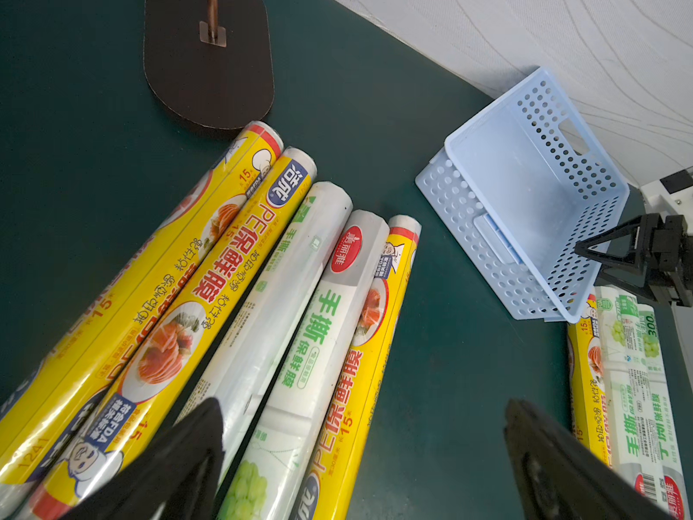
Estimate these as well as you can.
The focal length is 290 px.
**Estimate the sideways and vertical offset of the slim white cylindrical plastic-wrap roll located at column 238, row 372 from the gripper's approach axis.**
Left by 0.093 m, then down by 0.081 m.

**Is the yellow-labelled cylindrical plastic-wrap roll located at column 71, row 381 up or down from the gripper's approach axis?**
Down.

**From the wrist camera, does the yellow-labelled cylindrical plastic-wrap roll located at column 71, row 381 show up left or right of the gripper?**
Left.

